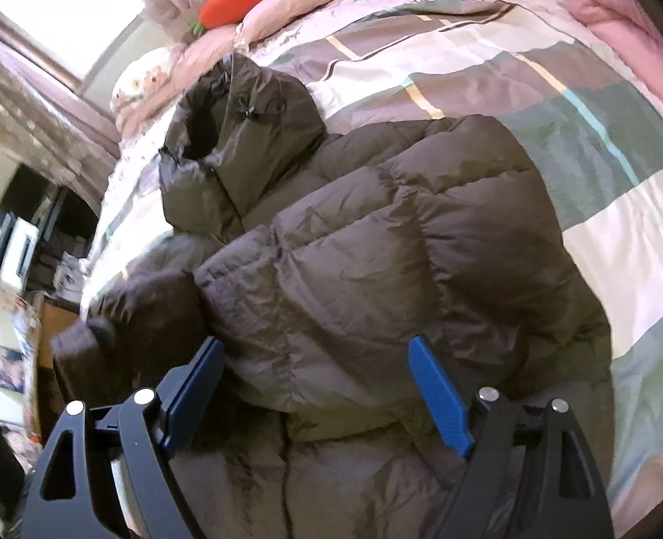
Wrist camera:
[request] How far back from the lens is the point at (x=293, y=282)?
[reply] 227mm
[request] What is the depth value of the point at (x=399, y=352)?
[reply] 179mm
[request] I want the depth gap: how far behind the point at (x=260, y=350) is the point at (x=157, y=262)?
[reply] 153mm
